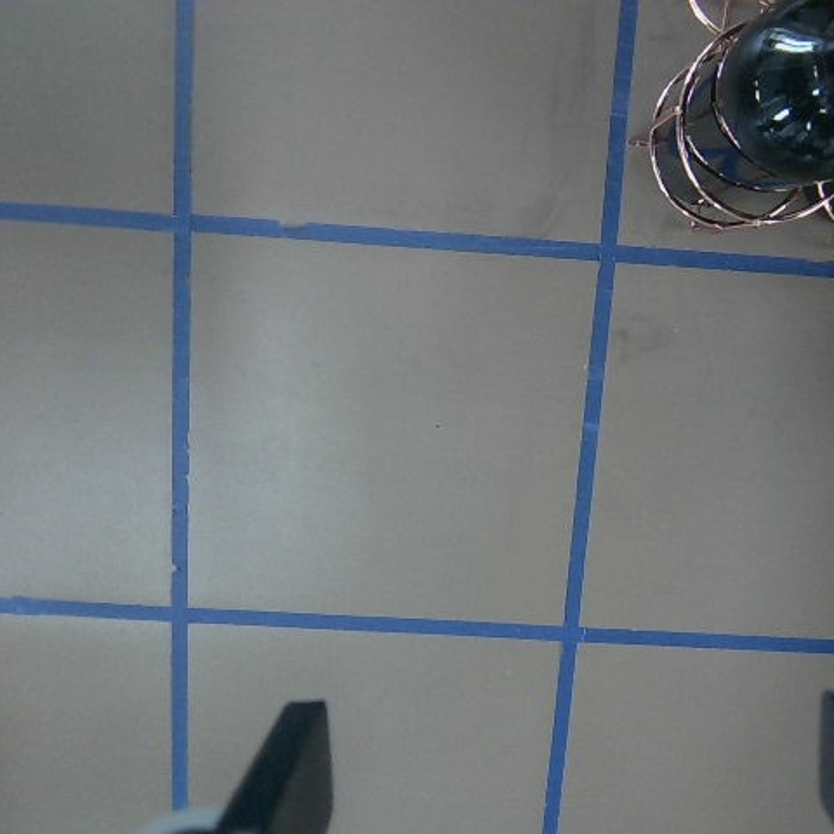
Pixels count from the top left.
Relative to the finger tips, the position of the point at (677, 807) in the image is lower.
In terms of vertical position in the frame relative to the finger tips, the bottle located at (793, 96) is further up.
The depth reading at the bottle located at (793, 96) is 0.294 meters.
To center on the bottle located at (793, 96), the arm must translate right.
